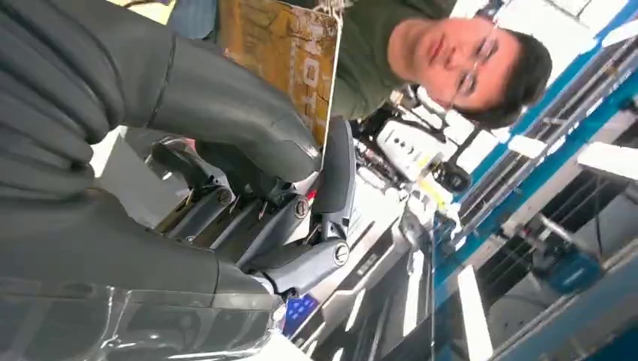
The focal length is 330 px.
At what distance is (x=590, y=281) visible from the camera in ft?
5.874

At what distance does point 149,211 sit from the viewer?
1416mm

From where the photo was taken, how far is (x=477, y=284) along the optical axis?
3.106 metres

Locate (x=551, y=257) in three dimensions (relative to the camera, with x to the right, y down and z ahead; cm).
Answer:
(137.0, 44.0, 189.9)

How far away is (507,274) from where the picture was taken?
9.759 feet

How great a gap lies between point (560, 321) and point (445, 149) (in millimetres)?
1274

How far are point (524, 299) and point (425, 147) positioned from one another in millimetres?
1714

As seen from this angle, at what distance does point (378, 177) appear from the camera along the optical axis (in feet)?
7.329

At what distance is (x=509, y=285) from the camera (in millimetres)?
2969

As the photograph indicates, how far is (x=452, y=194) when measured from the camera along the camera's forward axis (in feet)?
7.077

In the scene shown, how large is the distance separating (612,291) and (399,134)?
4.952ft

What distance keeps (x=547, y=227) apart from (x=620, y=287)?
52.7 cm

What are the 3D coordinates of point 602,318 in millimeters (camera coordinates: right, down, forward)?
(1614, 774, 1839)

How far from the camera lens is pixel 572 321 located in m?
1.939

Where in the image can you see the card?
[282,53]
